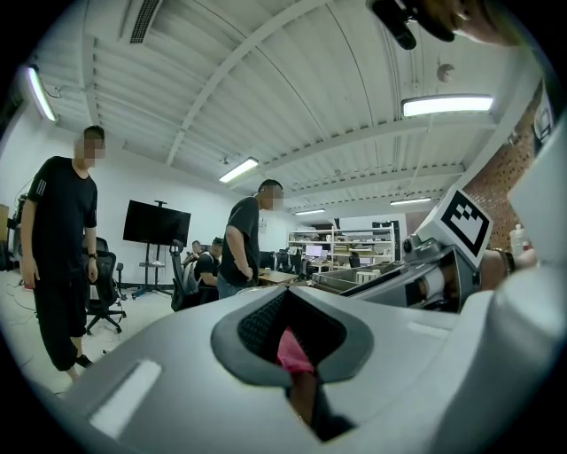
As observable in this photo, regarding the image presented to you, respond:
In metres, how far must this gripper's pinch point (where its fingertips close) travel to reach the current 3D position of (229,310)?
0.061

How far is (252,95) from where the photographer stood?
1663 millimetres

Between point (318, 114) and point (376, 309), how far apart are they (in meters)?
2.674

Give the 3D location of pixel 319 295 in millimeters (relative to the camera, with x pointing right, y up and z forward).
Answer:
(25, -60, 88)

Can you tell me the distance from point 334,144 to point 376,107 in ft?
3.450

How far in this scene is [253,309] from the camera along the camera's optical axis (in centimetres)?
7.1

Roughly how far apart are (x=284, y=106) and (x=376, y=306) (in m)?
2.602

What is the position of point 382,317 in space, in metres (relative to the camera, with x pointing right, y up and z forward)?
(0.052, -0.056, 0.052)

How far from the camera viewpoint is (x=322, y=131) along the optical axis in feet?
7.635

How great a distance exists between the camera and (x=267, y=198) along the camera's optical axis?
130.1 cm

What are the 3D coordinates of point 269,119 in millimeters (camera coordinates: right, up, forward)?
(-288, 1736, 2129)

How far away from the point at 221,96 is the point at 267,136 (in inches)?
45.01

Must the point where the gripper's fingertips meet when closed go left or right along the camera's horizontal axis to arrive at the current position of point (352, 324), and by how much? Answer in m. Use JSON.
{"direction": "right", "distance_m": 0.026}

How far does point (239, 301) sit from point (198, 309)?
2.7 cm

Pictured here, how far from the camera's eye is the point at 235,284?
95.5 cm

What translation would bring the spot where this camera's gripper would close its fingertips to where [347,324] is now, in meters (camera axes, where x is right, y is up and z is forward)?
(0.024, -0.003, -0.056)

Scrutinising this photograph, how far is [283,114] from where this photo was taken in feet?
6.675

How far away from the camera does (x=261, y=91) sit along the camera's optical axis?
1.615m

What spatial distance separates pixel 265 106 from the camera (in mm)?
1881

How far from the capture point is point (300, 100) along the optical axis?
1.761m

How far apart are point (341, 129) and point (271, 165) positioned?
6.074 ft
